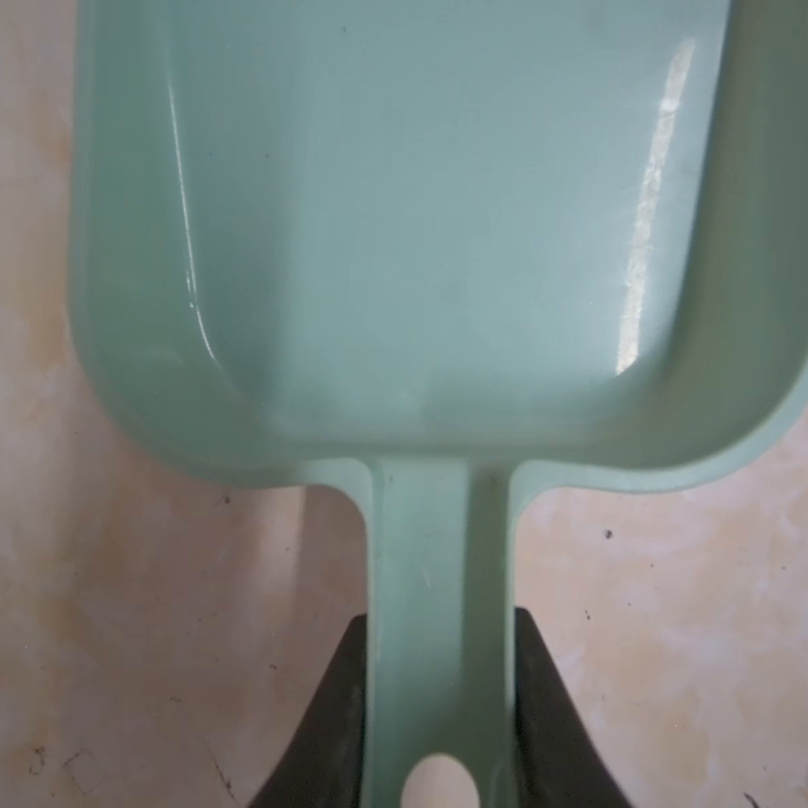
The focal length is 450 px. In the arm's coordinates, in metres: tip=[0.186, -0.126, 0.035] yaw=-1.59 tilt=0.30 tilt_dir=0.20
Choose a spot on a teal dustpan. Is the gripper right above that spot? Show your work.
Teal dustpan: at (458, 245)
Where the gripper would land: (426, 648)
Gap right in the image ≈ 0.006 m
Gap up in the image ≈ 0.079 m
Image right, in the arm's axes = (cos(yaw), sin(yaw)) = (cos(-1.59), sin(-1.59)) = (-0.019, -1.000)
Image up, in the arm's axes = (-sin(yaw), cos(yaw)) = (1.000, -0.019)
Move = gap right * image right + gap up * image up = 0.006 * (-0.019, -1.000) + 0.079 * (1.000, -0.019) = (0.079, -0.008) m
Goal = tip + move = (0.186, -0.126) + (0.079, -0.008) = (0.265, -0.134) m
Distance to move = sqrt(0.079^2 + (-0.008)^2) = 0.079 m
Lined up (within 0.02 m)? 0.079 >= 0.02, so no
